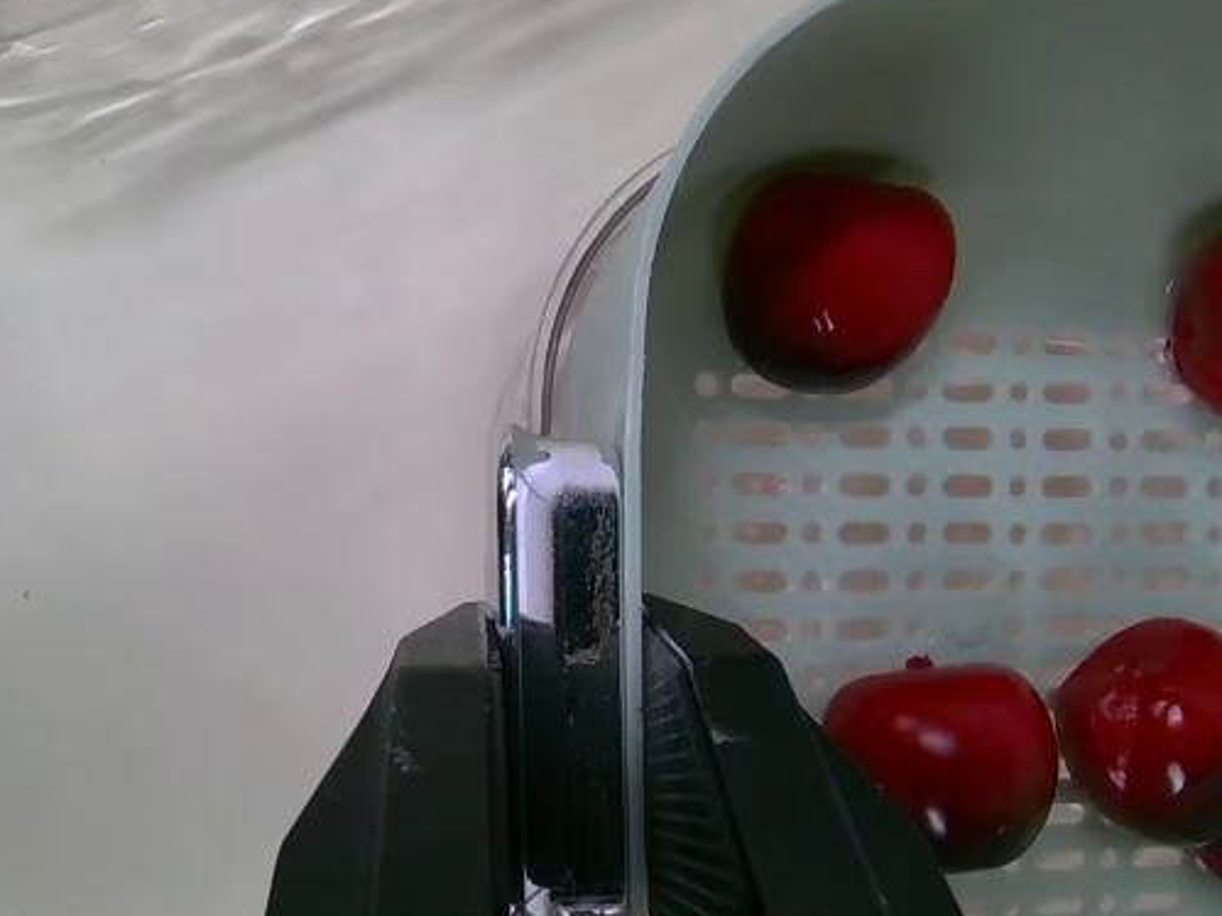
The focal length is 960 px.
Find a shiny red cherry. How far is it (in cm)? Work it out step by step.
Location: (953, 740)
Edges: (897, 672), (1037, 833)
Span in pixels = sqrt((1037 - 897)^2 + (833 - 672)^2) = 213 px
Actual span: about 2.9 cm
Depth = focal length * actual span / span in pixels = 960 * 2.9 / 213 = 13.1 cm
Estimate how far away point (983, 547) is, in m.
0.147
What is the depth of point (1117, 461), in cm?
14.9
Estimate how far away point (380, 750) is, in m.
0.070
